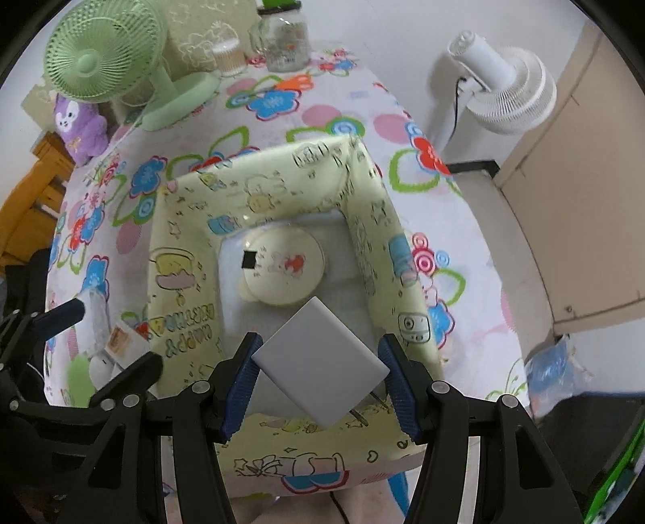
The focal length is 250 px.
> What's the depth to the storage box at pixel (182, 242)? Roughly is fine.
17 cm
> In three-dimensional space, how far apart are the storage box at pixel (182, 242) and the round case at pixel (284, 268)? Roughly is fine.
9 cm
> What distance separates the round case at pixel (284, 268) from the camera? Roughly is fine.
21 cm
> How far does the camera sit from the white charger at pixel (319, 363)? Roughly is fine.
10 cm
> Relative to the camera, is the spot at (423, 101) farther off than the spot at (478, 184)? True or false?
false
